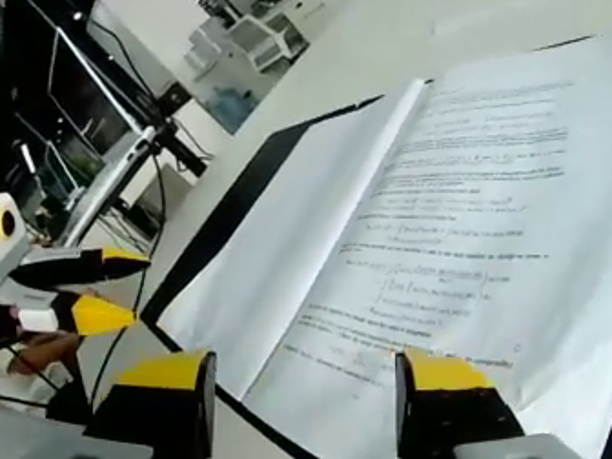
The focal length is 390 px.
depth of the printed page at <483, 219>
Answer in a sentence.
The camera sees the printed page at <483, 219> at a depth of 182 millimetres.
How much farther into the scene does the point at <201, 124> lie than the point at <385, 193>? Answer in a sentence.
With the point at <385, 193> set to zero depth, the point at <201, 124> sits at 1804 millimetres.
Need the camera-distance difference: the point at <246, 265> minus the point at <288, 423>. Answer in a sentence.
Relative to the camera, the point at <246, 265> is deeper than the point at <288, 423> by 152 millimetres.
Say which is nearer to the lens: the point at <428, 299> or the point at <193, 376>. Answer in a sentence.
Checking the point at <428, 299> against the point at <193, 376>, the one with less depth is the point at <193, 376>.
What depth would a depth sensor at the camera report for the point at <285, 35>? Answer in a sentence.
Seen from the camera, the point at <285, 35> lies at a depth of 2976 millimetres.
